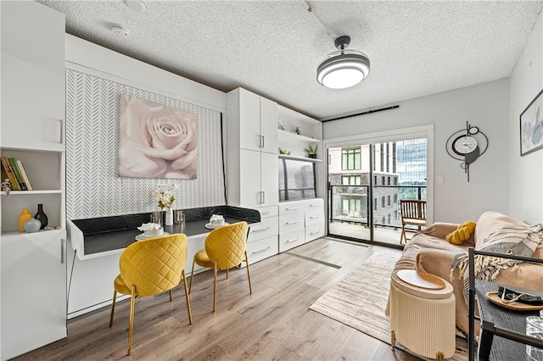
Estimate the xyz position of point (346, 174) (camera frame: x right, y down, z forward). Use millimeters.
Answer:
(1586, -116, 4648)

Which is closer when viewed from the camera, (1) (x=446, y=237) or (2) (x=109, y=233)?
(2) (x=109, y=233)

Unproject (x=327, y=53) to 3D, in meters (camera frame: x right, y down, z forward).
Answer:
(0.60, -1.38, 2.39)

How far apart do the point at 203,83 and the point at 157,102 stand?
84cm

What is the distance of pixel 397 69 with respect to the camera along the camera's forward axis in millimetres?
2717

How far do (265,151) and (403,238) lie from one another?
3.02m

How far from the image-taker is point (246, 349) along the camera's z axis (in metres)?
1.61

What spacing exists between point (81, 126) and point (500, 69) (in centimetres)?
475

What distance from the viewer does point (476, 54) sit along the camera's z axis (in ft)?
7.87

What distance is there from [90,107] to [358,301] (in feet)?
10.7

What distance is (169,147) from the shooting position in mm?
2639

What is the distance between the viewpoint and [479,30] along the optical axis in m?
2.01

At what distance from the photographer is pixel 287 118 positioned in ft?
14.3

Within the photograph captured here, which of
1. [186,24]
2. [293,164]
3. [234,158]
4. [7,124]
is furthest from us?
[293,164]

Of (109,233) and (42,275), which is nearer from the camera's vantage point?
(42,275)

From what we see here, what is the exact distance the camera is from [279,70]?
9.20 ft

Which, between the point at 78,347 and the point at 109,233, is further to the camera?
the point at 109,233

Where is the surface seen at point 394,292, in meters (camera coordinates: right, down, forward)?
(0.88, 0.81, 1.59)

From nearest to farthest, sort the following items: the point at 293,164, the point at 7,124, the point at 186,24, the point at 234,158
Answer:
1. the point at 7,124
2. the point at 186,24
3. the point at 234,158
4. the point at 293,164

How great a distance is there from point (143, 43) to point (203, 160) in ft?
4.66

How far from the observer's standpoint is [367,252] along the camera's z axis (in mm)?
3703

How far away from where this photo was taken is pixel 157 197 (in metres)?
2.38

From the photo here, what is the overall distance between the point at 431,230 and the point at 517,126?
4.96 ft
